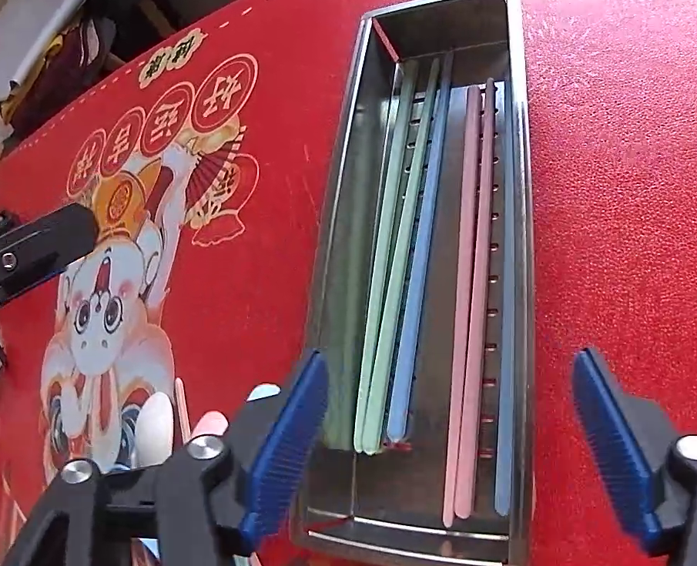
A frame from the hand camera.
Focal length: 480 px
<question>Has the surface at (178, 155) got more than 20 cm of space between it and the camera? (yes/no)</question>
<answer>Yes.</answer>
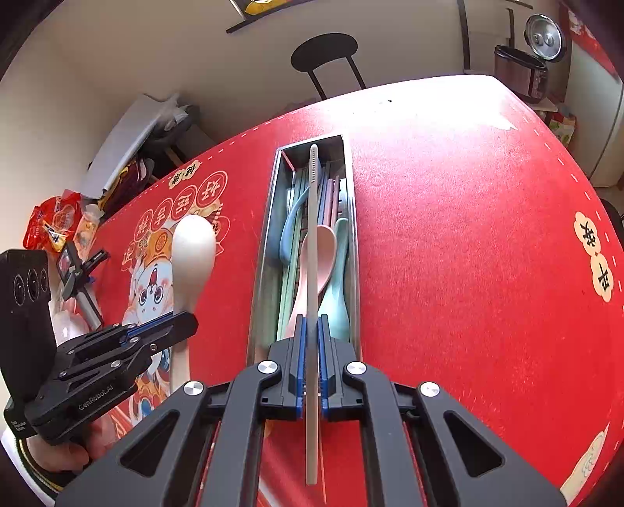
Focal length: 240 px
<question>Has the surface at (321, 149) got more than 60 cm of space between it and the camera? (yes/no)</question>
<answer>No.</answer>
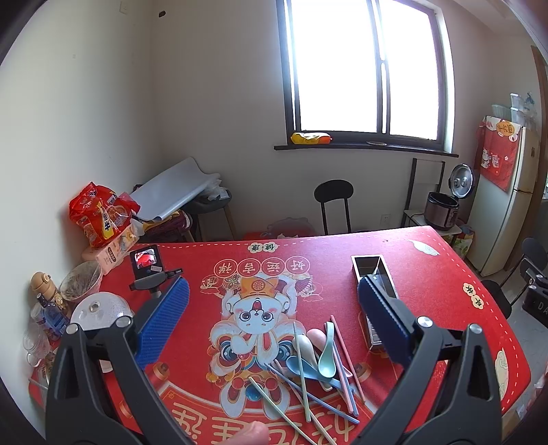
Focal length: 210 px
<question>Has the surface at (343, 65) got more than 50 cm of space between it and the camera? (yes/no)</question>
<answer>Yes.</answer>
